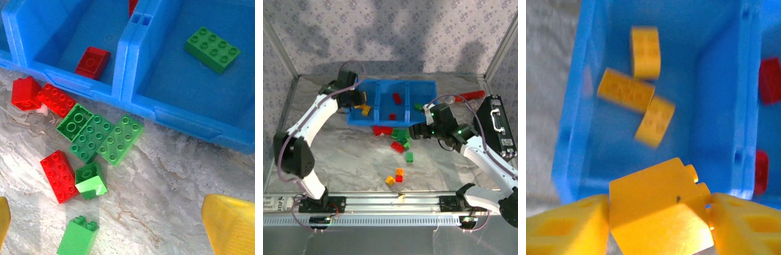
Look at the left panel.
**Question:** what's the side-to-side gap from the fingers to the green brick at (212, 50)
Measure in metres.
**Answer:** Maybe 0.144 metres right.

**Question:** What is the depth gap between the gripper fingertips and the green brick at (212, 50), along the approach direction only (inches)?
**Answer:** The green brick at (212, 50) is 8.7 inches ahead.

